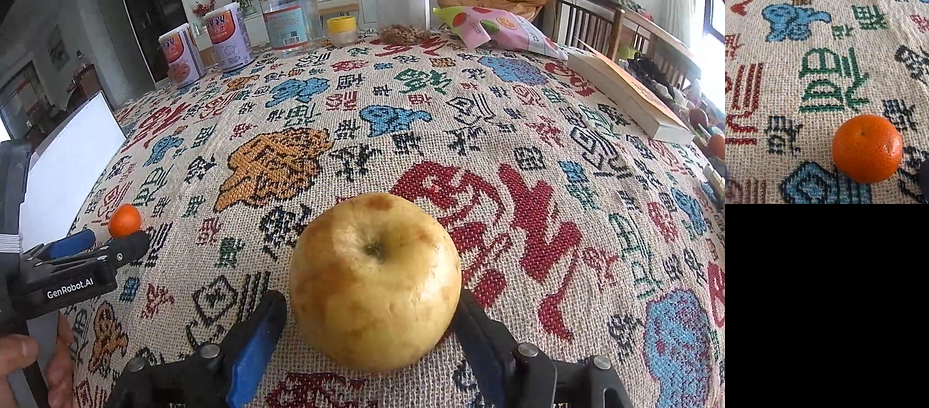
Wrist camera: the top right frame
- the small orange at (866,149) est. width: 3.3cm
